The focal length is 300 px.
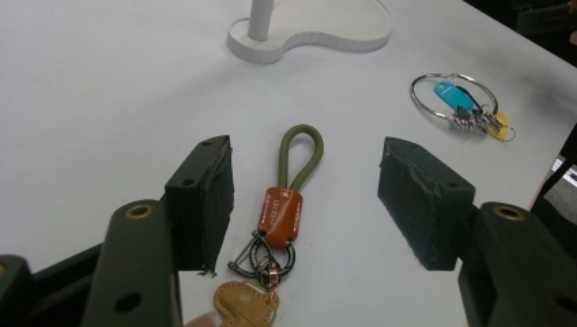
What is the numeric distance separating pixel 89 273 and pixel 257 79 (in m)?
0.231

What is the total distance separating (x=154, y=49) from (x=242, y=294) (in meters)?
0.225

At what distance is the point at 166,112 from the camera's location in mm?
228

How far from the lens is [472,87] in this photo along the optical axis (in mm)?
362

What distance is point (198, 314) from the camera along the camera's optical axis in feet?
0.513

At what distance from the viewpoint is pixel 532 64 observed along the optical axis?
17.62 inches

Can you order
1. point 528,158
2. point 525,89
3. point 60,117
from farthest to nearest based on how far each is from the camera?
point 525,89 → point 528,158 → point 60,117

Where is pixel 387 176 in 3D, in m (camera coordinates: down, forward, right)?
(0.005, 0.107, 0.036)

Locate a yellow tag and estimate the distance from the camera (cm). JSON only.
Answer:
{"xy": [501, 127], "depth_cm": 31.0}

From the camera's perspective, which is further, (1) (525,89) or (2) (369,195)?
(1) (525,89)

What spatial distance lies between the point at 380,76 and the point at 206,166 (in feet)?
0.942

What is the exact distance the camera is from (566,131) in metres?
0.359

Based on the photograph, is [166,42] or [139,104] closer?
[139,104]

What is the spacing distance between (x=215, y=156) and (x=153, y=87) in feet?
0.591

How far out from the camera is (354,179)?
0.235 meters

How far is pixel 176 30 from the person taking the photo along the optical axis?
28.8cm

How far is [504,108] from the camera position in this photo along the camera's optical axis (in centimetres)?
35.4

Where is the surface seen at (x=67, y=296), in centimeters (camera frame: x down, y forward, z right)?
(2.9, 6.3, -4.8)
